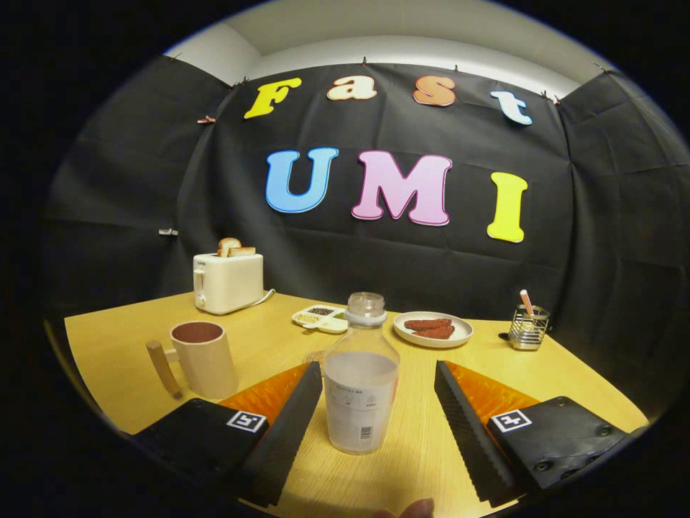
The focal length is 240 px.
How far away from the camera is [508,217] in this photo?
66.8 cm

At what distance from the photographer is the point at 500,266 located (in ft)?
2.23

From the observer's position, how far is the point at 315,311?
1.864ft

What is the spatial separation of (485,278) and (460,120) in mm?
719

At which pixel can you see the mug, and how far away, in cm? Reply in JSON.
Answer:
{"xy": [203, 357], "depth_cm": 19.8}

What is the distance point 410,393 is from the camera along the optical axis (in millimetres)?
260

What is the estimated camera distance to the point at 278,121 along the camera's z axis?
0.88 meters

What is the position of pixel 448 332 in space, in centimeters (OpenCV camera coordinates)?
(22.1, 18.4, 45.2)

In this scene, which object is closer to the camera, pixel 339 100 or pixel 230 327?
pixel 230 327

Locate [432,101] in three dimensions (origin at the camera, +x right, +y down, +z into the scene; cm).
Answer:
(32.3, -77.3, 72.6)

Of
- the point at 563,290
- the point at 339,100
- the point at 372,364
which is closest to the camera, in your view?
the point at 372,364

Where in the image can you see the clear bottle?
(361,374)

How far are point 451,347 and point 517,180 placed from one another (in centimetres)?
73.2

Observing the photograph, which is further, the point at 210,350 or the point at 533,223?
the point at 533,223

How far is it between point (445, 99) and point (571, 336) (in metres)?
1.24

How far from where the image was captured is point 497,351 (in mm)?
367

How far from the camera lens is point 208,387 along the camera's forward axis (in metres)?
0.20

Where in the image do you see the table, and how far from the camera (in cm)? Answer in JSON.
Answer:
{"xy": [564, 381], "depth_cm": 20.5}

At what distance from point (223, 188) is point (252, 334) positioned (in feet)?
2.70

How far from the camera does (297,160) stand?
2.786 feet
